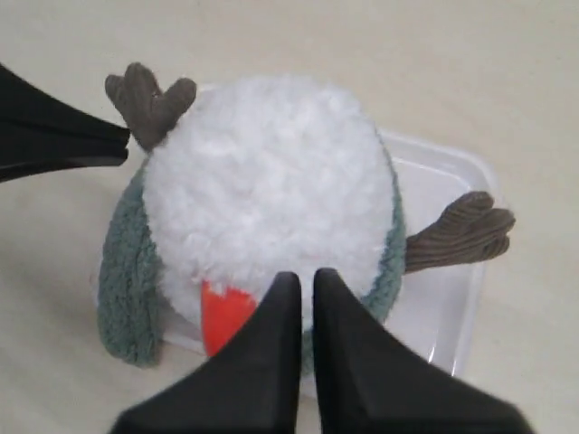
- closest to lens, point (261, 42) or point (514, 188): Point (514, 188)
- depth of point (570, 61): 38.2 centimetres
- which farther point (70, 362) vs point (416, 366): Point (70, 362)
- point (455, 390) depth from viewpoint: 6.1 centimetres
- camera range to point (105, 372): 31.9 centimetres
